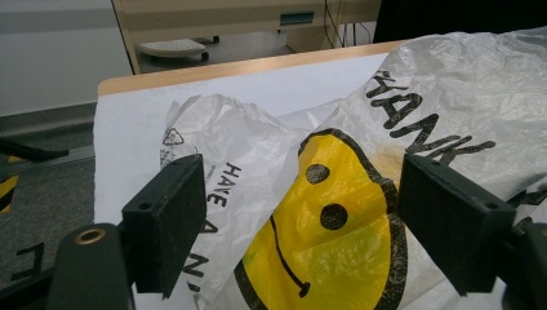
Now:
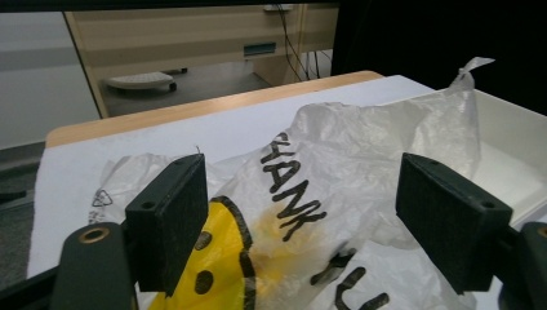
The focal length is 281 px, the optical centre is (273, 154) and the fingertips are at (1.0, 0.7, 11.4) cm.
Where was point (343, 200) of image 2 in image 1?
[501, 133]
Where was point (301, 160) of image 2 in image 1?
[422, 93]
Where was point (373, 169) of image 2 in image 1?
[534, 100]
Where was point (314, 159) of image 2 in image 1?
[442, 91]
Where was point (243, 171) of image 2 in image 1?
[346, 105]
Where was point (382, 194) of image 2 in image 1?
out of view
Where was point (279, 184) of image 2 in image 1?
[396, 119]
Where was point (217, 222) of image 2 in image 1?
[332, 154]
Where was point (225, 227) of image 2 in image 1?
[344, 160]
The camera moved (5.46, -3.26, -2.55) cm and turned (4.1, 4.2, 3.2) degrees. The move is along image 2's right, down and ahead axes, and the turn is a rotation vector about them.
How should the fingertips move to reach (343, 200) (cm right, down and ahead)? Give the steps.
Match in image 1: (501, 133)
Lens distortion: small
Without the rotation = (501, 133) rotated by (-4.1, -4.2, -3.2) degrees = (467, 142)
Shift in x = 467 - 343 = 124 px
Pixels from centre = 467 - 273 = 194 px
Depth = (focal length × move right - pixels from centre × move ahead) / shift = (281 × 5.46 - 194 × (-2.55)) / 124 = (1534.26 - (-494.7)) / 124 = 2028.96 / 124 = 16.4 cm
Right of the camera = (x - centre x) × depth / focal length = (343 - 273) × 16.4 / 281 = 4.1 cm
Down from the camera = (y - centre y) × depth / focal length = (200 - 154) × 16.4 / 281 = 2.7 cm
Offset = (right, down, depth) - fingertips = (4.1, 2.7, 16.4) - (1.0, 0.7, 11.4) = (3.1, 2.0, 5.0) cm
Would the fingertips close on that exact spot? no
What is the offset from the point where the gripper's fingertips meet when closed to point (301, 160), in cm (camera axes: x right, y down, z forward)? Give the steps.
Match in image 1: (422, 93)
Lens distortion: small
Without the rotation = (422, 93) rotated by (-4.1, -4.2, -3.2) degrees = (392, 108)
Shift in x = 392 - 301 = 91 px
Pixels from centre = 392 - 273 = 119 px
Depth = (focal length × move right - pixels from centre × move ahead) / shift = (281 × 5.46 - 119 × (-2.55)) / 91 = (1534.26 - (-303.45)) / 91 = 1837.71 / 91 = 20.2 cm
Right of the camera = (x - centre x) × depth / focal length = (301 - 273) × 20.2 / 281 = 2.0 cm
Down from the camera = (y - centre y) × depth / focal length = (160 - 154) × 20.2 / 281 = 0.4 cm
Offset = (right, down, depth) - fingertips = (2.0, 0.4, 20.2) - (1.0, 0.7, 11.4) = (1.0, -0.3, 8.8) cm
Would the fingertips close on that exact spot? no
